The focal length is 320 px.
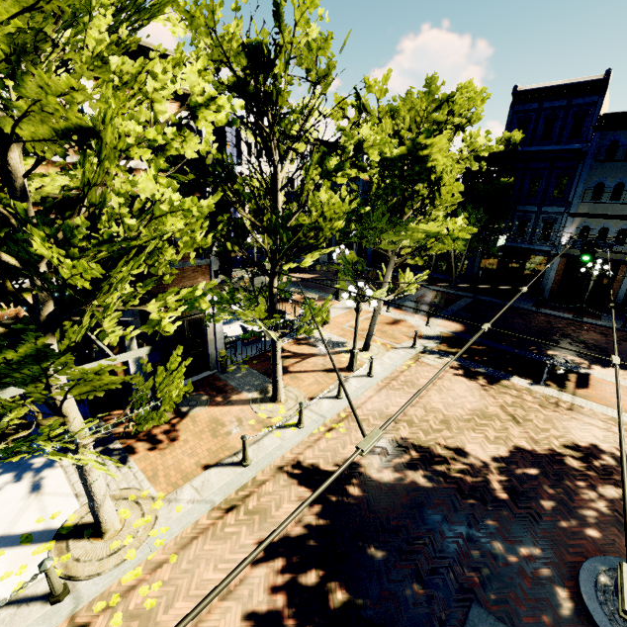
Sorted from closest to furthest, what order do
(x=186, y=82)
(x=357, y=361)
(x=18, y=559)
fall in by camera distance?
(x=186, y=82)
(x=18, y=559)
(x=357, y=361)

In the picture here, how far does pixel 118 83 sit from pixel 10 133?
1.31 meters

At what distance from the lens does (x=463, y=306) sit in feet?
71.6

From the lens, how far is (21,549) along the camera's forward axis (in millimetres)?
5938

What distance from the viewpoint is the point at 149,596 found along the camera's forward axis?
5458mm

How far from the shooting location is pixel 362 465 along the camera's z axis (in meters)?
8.39

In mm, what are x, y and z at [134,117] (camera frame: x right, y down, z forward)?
(-2214, -2429, 3924)

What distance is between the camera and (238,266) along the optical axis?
11849mm

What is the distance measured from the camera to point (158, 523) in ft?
21.4

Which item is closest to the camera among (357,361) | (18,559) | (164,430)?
(18,559)

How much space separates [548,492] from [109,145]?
435 inches

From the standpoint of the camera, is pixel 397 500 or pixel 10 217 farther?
pixel 397 500

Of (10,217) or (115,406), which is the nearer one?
(10,217)

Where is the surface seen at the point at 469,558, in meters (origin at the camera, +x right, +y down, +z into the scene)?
(3.10, 4.89, 6.30)

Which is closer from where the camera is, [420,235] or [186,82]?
[186,82]

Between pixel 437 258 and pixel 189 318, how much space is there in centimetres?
2548

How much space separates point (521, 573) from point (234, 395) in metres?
8.51

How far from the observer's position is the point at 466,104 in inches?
338

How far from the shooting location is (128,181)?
356 cm

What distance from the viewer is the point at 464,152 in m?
10.7

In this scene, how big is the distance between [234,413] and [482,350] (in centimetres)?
1197

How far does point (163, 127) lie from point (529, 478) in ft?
36.2

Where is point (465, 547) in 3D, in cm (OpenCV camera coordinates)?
(312, 482, 650)
